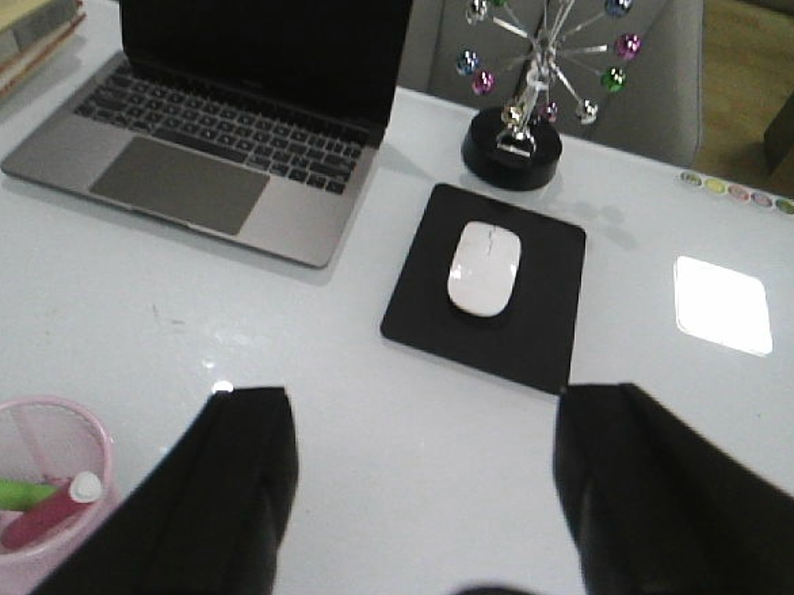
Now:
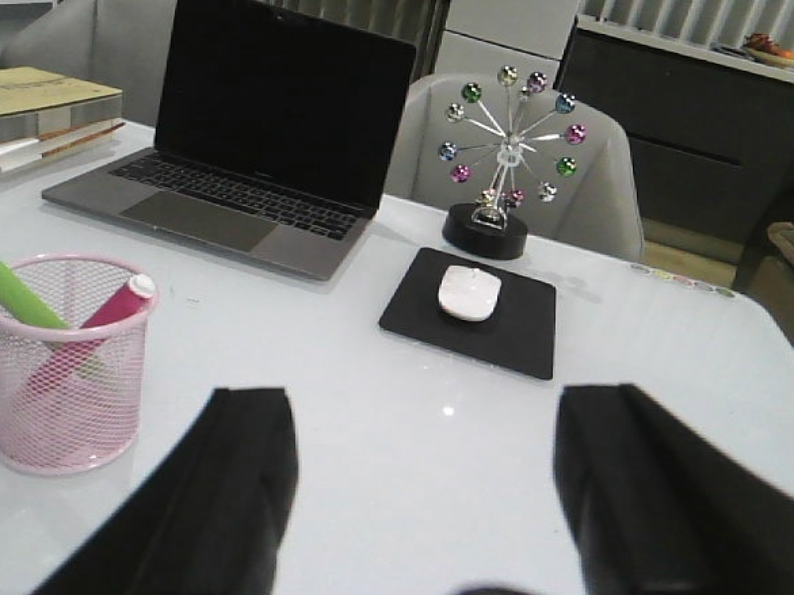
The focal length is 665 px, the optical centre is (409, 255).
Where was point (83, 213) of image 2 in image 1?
[49, 188]
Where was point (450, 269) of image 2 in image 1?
[465, 230]
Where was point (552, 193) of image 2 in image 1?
[592, 113]
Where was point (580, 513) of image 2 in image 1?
on the gripper
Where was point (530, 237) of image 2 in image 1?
[566, 144]
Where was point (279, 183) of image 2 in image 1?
[272, 97]
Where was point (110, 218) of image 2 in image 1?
[79, 198]
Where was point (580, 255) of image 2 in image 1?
[623, 164]
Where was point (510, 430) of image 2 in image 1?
[514, 478]
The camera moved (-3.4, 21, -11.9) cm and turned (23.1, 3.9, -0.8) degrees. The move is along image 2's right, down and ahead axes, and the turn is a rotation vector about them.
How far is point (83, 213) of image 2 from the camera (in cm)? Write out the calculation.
Match in image 1: (49, 188)
Lens distortion: small
Without the rotation = (49, 188) rotated by (-23.1, -3.9, 0.8) degrees = (-30, 460)
Parallax in y = 460 - 213 = 247 px
Pixels from centre = 460 - 255 = 205 px
Depth = (focal length * move down - pixels from centre * move ahead) / parallax = (665 * 21 - 205 * (-11.9)) / 247 = (13965 - (-2439.5)) / 247 = 16404.5 / 247 = 66.4 cm
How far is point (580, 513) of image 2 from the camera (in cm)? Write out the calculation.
Match in image 1: it moves with the camera, so can't triangulate
Depth by eye: about 10.1 cm
